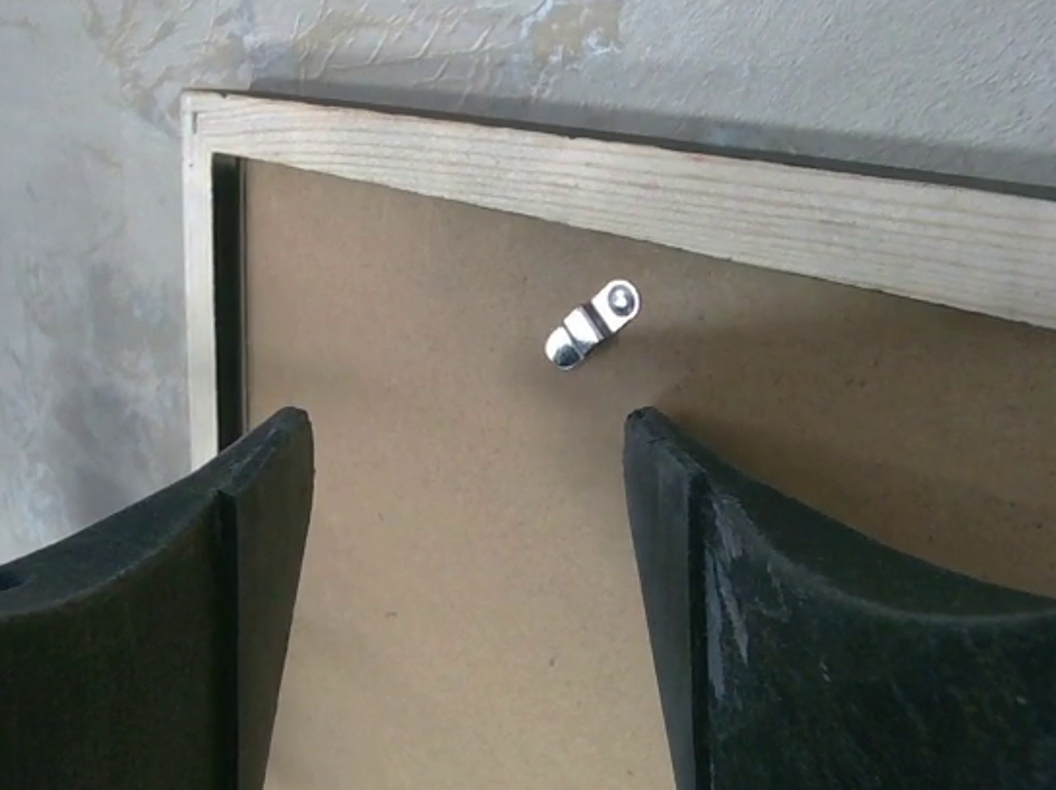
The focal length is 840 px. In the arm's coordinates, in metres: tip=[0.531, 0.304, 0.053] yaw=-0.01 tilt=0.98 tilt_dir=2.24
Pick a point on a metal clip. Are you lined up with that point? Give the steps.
Metal clip: at (593, 326)
Spot straight below the gripper: (560, 396)
Gap right in the picture ≈ 0.009 m
Gap up in the picture ≈ 0.016 m
Picture right, in the arm's axes = (cos(yaw), sin(yaw)) = (cos(-0.01), sin(-0.01)) = (1.000, -0.010)
Picture up, in the arm's axes = (-sin(yaw), cos(yaw)) = (0.010, 1.000)
Move = gap right * picture right + gap up * picture up = 0.009 * (1.000, -0.010) + 0.016 * (0.010, 1.000) = (0.009, 0.016) m
Target = tip + move = (0.531, 0.304) + (0.009, 0.016) = (0.540, 0.320) m
Distance to move = sqrt(0.009^2 + 0.016^2) = 0.018 m
Lined up (within 0.02 m)? 0.018 < 0.02, so yes
